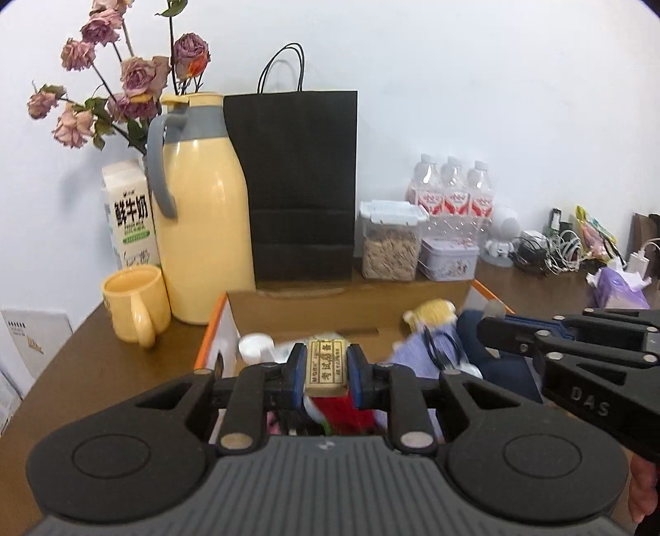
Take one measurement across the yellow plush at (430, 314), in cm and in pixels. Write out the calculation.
Physical span ≈ 6.6 cm
Opposite edges: (405, 323), (455, 307)
Apparent span = √((455 - 405)² + (323 - 307)²) = 52 px
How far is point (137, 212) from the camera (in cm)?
42.9
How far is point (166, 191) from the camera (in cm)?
30.8
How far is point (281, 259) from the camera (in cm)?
53.4
